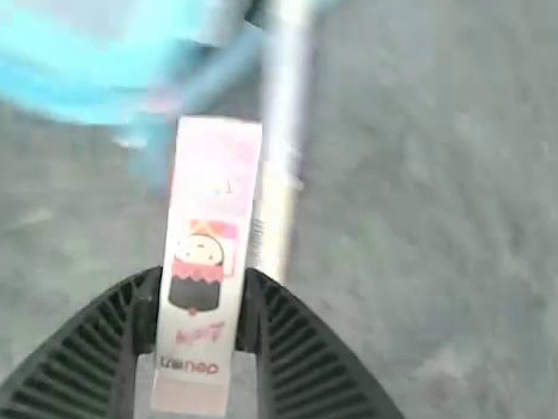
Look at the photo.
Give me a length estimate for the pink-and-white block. 67 millimeters.
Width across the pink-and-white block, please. 17 millimeters.
